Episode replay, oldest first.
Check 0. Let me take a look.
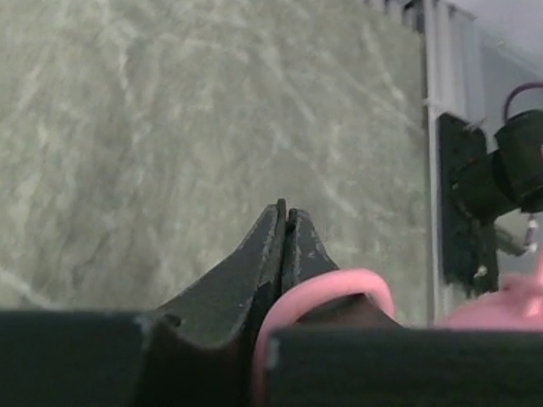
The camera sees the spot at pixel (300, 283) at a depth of 9.2 centimetres.
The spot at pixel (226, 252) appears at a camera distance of 44.5 centimetres.
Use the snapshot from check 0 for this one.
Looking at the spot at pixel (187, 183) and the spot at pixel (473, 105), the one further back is the spot at pixel (473, 105).
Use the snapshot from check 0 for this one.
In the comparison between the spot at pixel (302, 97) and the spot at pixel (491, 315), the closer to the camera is the spot at pixel (491, 315).
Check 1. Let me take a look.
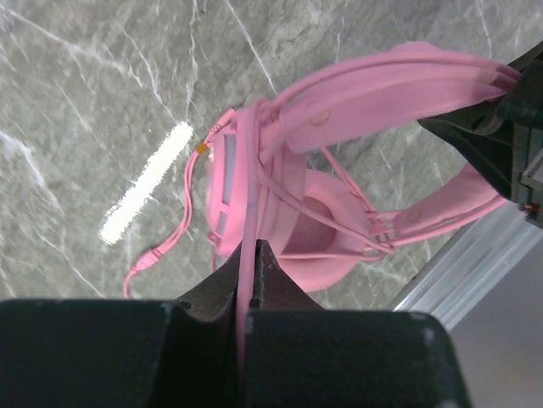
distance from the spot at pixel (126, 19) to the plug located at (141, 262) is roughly 25.0 centimetres
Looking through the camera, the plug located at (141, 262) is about 37.8 centimetres away.
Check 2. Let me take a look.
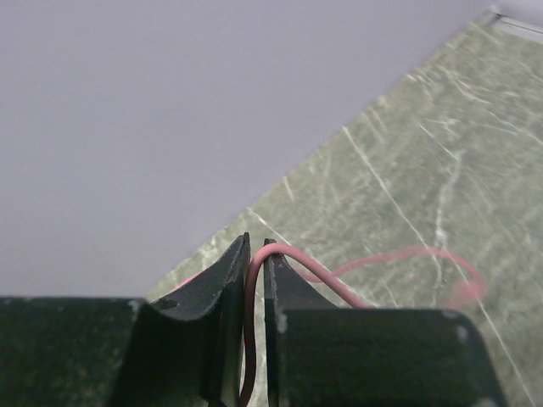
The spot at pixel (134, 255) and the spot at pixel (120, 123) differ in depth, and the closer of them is the spot at pixel (120, 123).
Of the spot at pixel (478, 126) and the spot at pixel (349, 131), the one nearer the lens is the spot at pixel (478, 126).
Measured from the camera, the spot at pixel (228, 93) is 47.1 centimetres away.
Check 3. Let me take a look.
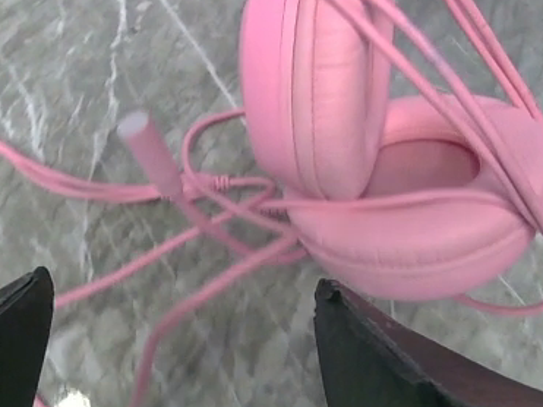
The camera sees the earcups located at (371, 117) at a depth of 20.1 centimetres.
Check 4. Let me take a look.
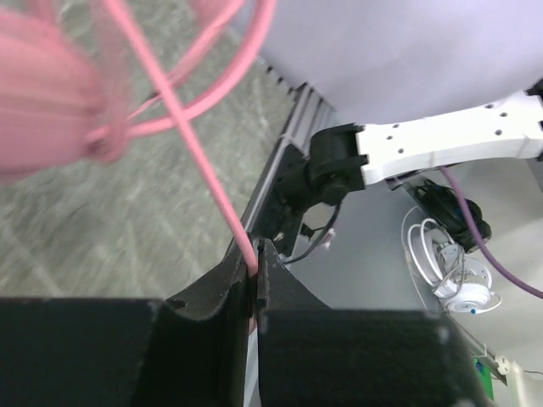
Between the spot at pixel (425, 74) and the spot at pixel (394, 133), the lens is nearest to the spot at pixel (394, 133).
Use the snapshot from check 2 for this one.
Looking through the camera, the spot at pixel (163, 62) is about 39.8 centimetres away.
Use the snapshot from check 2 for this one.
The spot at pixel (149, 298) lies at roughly 63.6 centimetres from the camera.
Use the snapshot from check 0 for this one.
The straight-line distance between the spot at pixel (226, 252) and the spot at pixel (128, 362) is 41.0 centimetres.
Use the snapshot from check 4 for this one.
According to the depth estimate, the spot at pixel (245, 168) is 49.3 centimetres from the camera.
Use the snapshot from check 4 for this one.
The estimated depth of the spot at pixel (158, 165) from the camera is 39.9 centimetres.
